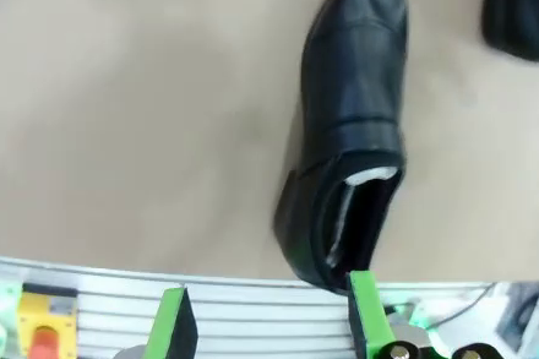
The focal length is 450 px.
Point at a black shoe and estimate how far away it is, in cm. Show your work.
Pixel: (337, 195)
Endpoints: (303, 114), (400, 130)
Apparent size = sqrt((400 - 303)**2 + (130 - 114)**2) = 98 px
True size ~ 7.5 cm
Distance = focal length * true size / apparent size = 450 * 7.5 / 98 = 34.4 cm
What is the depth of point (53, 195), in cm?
33.6
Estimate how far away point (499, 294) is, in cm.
75.0
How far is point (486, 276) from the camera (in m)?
0.525
